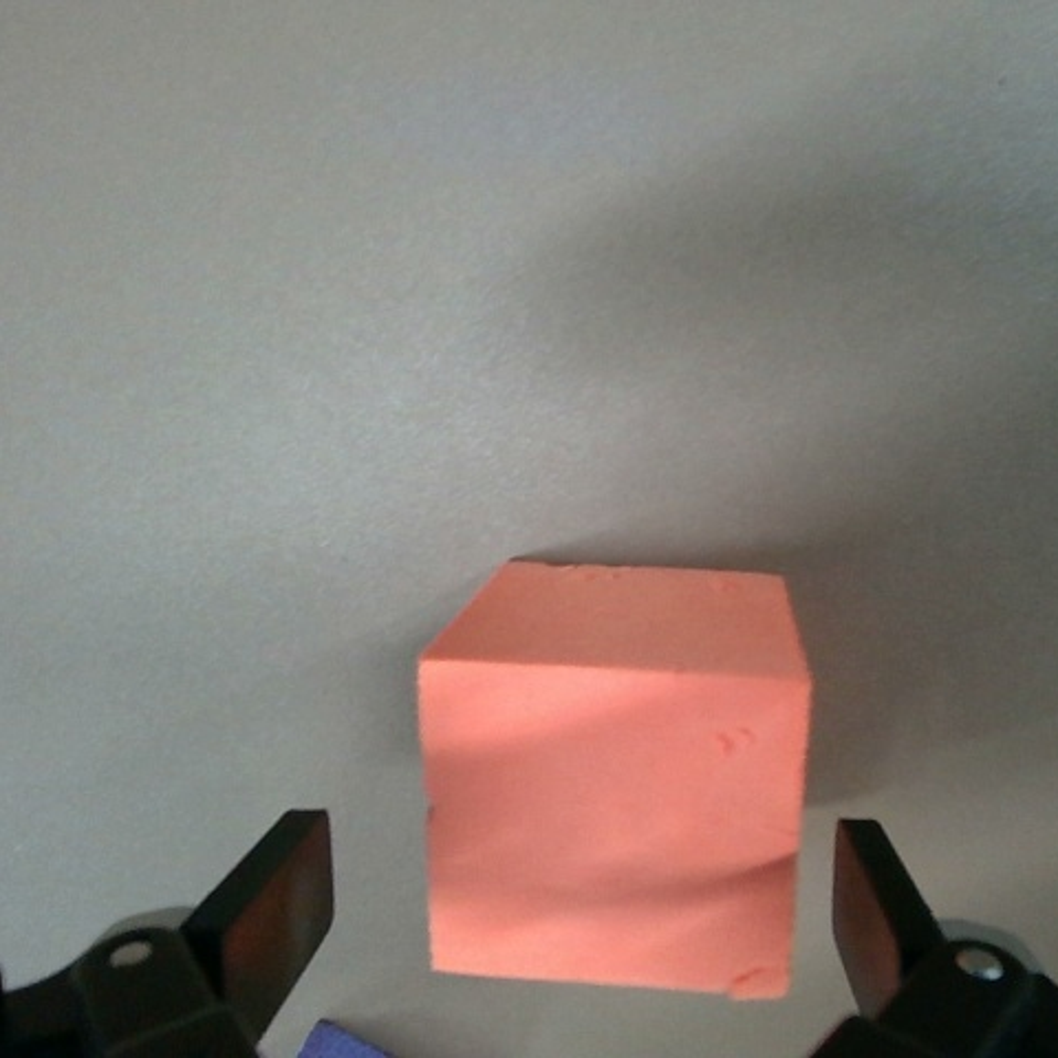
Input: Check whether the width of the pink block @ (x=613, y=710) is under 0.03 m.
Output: Nope.
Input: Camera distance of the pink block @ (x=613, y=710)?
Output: 0.134 m.
